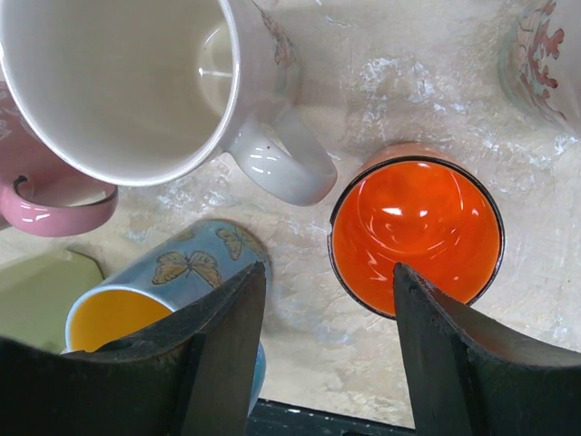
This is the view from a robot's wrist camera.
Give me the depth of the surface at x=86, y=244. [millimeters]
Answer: 350 mm
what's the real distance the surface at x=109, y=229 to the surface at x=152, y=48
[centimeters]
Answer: 17.2 cm
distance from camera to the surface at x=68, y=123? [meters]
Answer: 0.167 m
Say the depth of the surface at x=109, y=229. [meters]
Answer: 0.339 m
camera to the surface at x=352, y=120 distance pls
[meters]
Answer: 0.263 m
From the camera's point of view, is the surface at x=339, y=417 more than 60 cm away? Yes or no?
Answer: no
